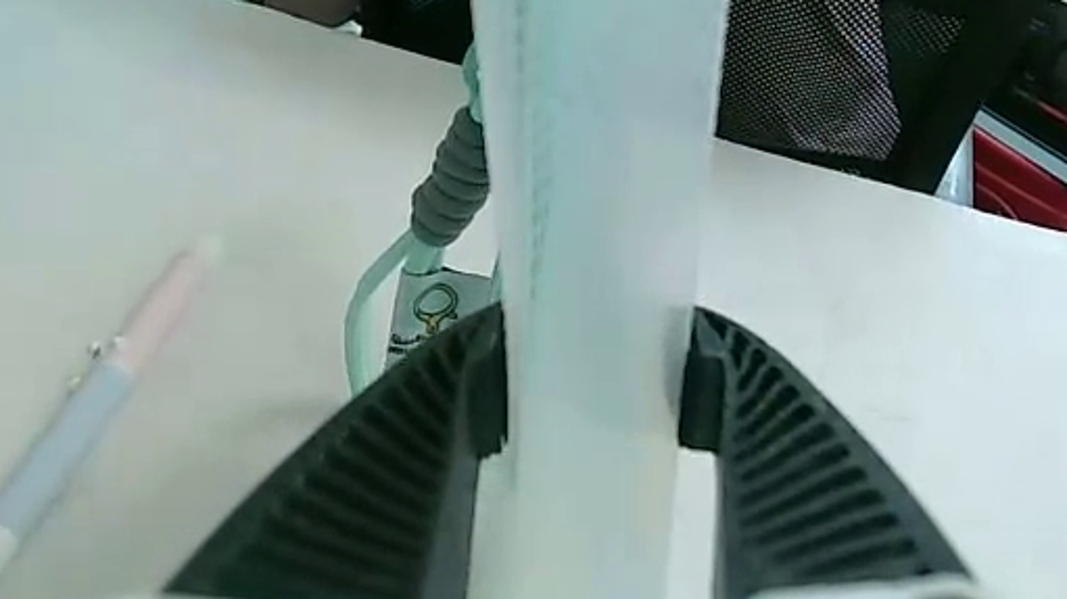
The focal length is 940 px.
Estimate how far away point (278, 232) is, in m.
0.319
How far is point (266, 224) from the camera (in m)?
0.320
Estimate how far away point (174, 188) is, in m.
0.326
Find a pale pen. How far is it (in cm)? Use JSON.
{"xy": [82, 418], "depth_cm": 24.8}
